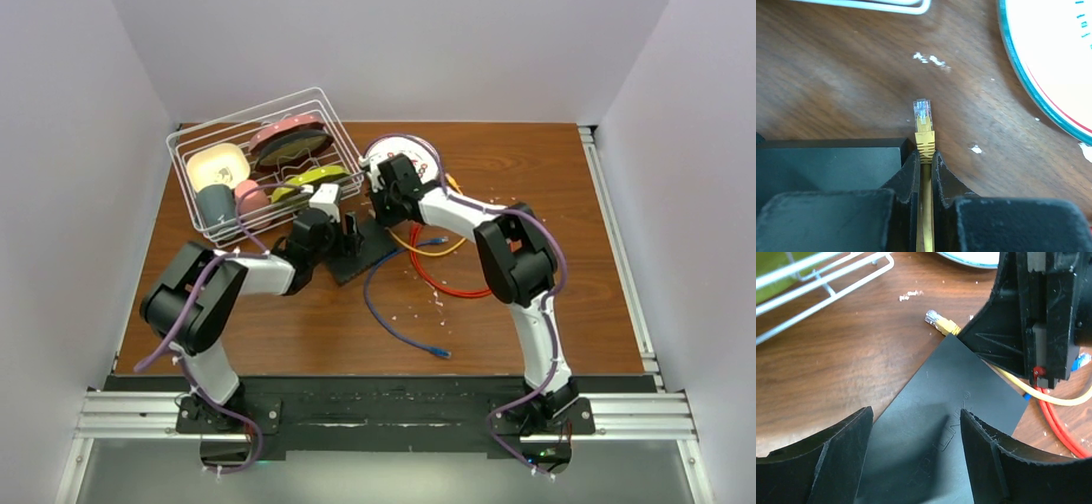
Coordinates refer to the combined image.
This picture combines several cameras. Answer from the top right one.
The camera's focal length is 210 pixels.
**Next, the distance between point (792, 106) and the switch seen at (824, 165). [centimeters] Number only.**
5.9

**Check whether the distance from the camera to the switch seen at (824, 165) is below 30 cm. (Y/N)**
Y

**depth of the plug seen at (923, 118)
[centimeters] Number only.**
13.4

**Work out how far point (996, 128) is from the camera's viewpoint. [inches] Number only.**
5.7

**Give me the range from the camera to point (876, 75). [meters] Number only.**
0.146

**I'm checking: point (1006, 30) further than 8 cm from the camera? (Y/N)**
Y

